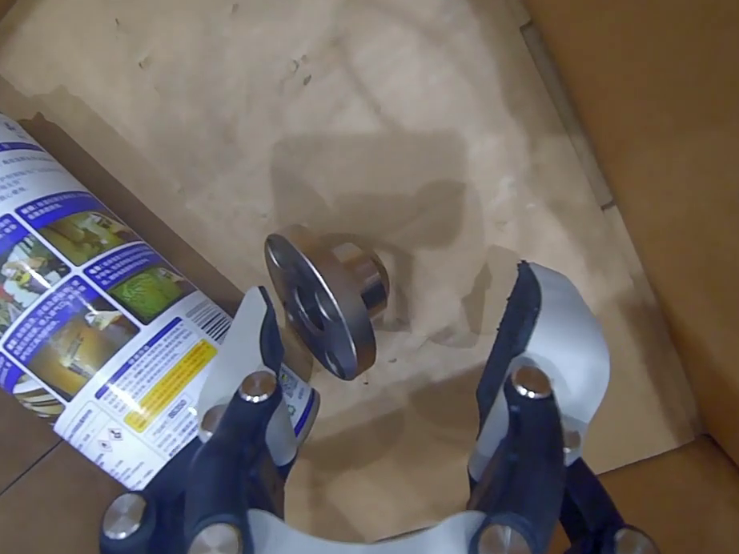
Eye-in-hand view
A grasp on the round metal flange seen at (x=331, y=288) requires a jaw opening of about 4 cm.
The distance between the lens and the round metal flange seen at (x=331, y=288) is 10 cm.
